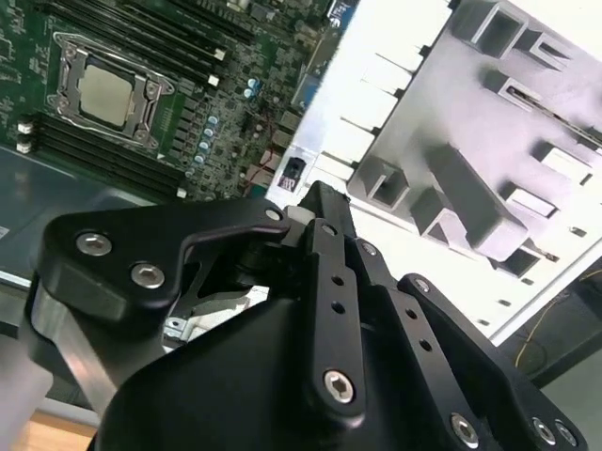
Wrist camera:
Question: Who's farther from the camera here, the point at <341, 86> or the point at <429, 222>?
Answer: The point at <429, 222>

Question: Distance between the point at <429, 222> and the point at <271, 288> please
Answer: 281 mm

Question: i need the depth for the point at <338, 99>
Answer: 176 mm

Question: What's the z-distance of the point at <188, 163> from the camera?
Answer: 360 mm

Question: I need the actual distance from the point at <515, 304> to the point at <338, 99>, not the on-screen one.
Answer: 419 mm

Question: What distance is the point at <283, 436> from the camera at?
Answer: 59 mm

